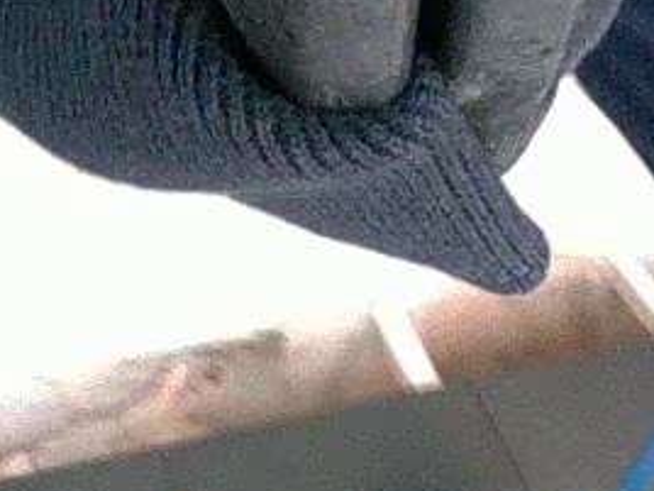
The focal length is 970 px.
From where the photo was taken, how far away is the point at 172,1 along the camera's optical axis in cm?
7.8

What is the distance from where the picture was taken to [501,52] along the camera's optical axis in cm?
7.2

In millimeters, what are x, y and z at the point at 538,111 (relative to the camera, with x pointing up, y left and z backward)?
(11, -18, -82)

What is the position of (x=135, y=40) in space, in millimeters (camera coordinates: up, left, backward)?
(17, 16, -82)

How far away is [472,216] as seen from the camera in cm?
8.0

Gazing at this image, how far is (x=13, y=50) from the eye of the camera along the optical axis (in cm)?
10.7

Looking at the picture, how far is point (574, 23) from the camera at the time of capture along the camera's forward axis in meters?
0.071

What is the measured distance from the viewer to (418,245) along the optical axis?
0.086 metres

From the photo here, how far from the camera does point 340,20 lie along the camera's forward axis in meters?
0.066

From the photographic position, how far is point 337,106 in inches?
2.90

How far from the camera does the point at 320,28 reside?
6.7 cm

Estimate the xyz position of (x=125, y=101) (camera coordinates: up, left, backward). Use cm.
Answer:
(1.3, 1.8, -8.7)
